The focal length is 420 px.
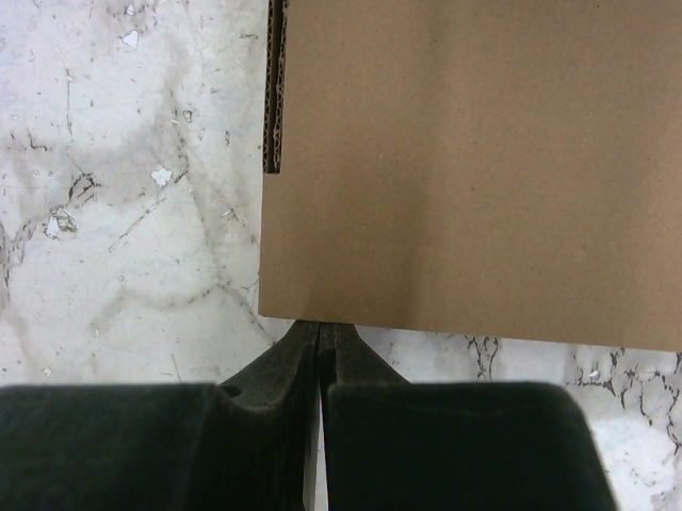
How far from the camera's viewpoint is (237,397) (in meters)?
0.069

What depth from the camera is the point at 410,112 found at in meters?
0.107

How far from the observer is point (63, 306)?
0.157 m

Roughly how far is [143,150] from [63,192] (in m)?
0.034

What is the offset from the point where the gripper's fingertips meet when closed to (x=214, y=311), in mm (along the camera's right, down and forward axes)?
(-41, 2, 6)

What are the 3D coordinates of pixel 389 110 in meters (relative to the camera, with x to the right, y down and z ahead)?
(0.012, -0.038, 0.107)

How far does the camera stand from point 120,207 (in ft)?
0.482

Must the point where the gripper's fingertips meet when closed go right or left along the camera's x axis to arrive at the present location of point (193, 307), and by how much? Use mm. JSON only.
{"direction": "left", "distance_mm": 49}

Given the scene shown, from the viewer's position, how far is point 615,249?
4.32 inches

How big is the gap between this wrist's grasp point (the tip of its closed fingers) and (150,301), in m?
0.065

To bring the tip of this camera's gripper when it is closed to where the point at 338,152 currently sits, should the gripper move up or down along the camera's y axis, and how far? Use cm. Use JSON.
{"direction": "up", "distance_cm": 4.6}

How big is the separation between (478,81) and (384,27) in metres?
0.027

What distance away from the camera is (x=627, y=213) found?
0.353 ft

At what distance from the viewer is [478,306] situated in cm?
11.6

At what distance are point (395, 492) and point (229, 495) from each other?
0.016 meters

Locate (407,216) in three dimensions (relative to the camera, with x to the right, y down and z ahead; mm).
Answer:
(17, -11, 112)

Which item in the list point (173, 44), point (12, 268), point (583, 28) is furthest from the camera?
point (12, 268)

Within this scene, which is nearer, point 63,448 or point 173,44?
point 63,448

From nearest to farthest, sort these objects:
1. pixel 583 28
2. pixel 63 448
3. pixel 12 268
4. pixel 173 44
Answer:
pixel 63 448 < pixel 583 28 < pixel 173 44 < pixel 12 268

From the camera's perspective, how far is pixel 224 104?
0.137 m

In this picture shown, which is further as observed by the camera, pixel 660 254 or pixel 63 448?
pixel 660 254

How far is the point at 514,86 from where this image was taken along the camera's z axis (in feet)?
0.340

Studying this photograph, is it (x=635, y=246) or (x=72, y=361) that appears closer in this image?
(x=635, y=246)

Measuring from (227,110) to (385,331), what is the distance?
94 mm

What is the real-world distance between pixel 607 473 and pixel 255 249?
0.163m

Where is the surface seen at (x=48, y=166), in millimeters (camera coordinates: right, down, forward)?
(-103, -32, 144)

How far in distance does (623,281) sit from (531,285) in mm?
24
